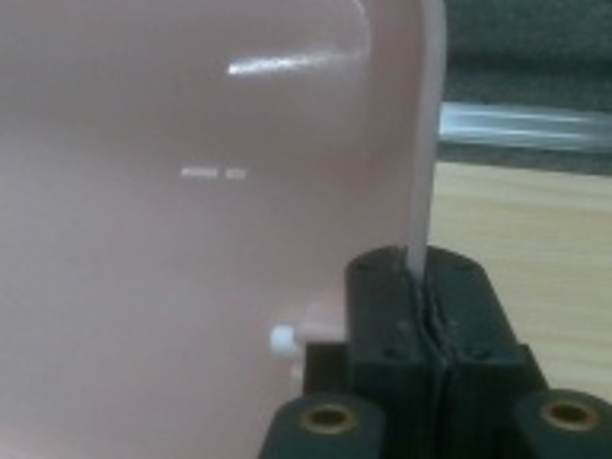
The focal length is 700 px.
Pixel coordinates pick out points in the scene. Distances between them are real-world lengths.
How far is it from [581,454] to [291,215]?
0.11m

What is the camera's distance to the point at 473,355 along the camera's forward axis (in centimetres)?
7.7

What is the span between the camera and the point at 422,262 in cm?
10.6

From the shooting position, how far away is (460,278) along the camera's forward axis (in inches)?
3.85

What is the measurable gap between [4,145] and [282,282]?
0.265ft

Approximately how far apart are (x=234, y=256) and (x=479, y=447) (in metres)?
0.10

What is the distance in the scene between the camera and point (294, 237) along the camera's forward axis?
168 mm

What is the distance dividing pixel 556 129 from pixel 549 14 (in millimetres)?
314

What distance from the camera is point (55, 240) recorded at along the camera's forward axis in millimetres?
183

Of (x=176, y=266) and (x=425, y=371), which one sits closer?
(x=425, y=371)

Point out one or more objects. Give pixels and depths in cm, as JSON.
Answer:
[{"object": "lid", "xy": [20, 196], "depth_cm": 18.4}]

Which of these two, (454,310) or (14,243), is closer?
(454,310)

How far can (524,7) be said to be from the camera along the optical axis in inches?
54.38

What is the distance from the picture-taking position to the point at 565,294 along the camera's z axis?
325mm

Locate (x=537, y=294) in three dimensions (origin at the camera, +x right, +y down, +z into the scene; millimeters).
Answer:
(111, 32, 326)

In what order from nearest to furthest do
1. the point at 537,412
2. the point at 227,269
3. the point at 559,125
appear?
the point at 537,412, the point at 227,269, the point at 559,125

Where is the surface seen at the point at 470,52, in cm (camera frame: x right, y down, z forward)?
(31.4, -33.6, 131.6)

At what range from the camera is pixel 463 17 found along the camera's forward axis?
1.38m
